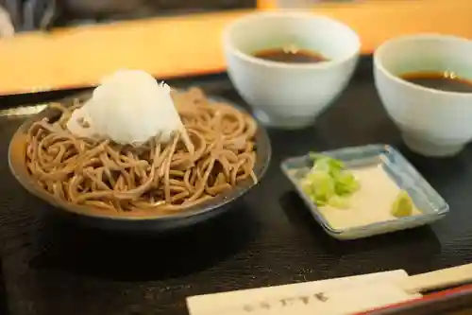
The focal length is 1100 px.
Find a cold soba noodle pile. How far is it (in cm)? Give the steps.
Pixel: (142, 148)
Opposite edges: (26, 151), (253, 144)
Span in the image = sqrt((253 - 26)^2 + (151 - 144)^2) = 227 px
Physical span: about 16.1 cm
Distance from the camera = focal length * physical span / span in the image = 1100 * 16.1 / 227 = 78.0 cm
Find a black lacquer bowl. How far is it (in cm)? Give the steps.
Pixel: (131, 217)
Opposite edges: (14, 175), (248, 190)
Span in the image = sqrt((248 - 14)^2 + (190 - 175)^2) = 234 px
Physical span: about 15.6 cm
Distance from the camera = focal length * physical span / span in the image = 1100 * 15.6 / 234 = 73.3 cm
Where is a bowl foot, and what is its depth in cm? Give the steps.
Pixel: (430, 147)
Opposite edges: (403, 140), (460, 151)
Span in the image = sqrt((460 - 403)^2 + (151 - 140)^2) = 58 px
Physical span: about 4.7 cm
Distance from the camera = focal length * physical span / span in the image = 1100 * 4.7 / 58 = 89.1 cm
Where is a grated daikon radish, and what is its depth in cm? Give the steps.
Pixel: (127, 111)
Opposite edges: (72, 114), (175, 107)
Span in the image = sqrt((175 - 72)^2 + (114 - 107)^2) = 103 px
Physical span: about 7.3 cm
Distance from the camera = focal length * physical span / span in the image = 1100 * 7.3 / 103 = 78.0 cm
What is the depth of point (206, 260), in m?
0.76
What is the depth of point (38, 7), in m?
1.18
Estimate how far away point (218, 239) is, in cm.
78.0
